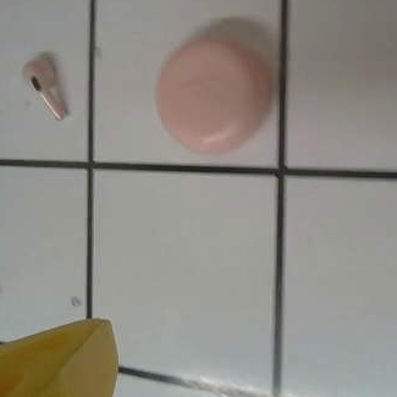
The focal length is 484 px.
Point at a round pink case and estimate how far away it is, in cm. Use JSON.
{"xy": [216, 93], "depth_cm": 19.5}
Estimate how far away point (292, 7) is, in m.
0.20
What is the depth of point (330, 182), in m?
0.20
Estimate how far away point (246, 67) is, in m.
0.19
